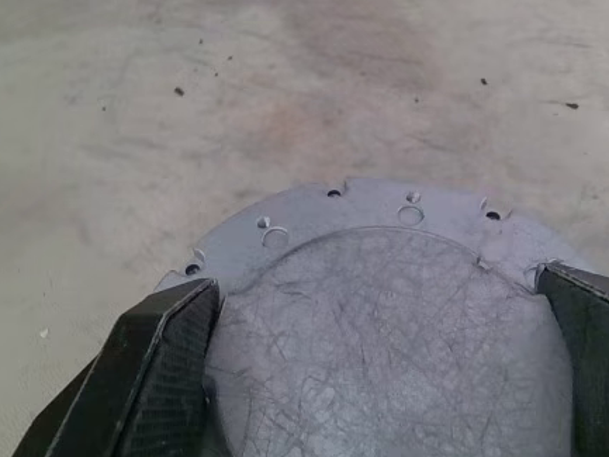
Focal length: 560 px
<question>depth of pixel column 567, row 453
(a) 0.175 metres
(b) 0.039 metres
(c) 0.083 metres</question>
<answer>(c) 0.083 metres</answer>
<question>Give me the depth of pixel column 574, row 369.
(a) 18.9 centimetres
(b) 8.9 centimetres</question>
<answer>(b) 8.9 centimetres</answer>
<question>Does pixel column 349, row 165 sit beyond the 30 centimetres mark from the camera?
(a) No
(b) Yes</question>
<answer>(a) No</answer>
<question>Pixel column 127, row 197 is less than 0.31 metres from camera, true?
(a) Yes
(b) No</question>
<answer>(a) Yes</answer>
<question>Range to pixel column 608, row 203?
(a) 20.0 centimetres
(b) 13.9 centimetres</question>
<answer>(b) 13.9 centimetres</answer>
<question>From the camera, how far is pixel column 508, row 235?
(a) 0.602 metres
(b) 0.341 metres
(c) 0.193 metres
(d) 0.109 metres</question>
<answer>(d) 0.109 metres</answer>
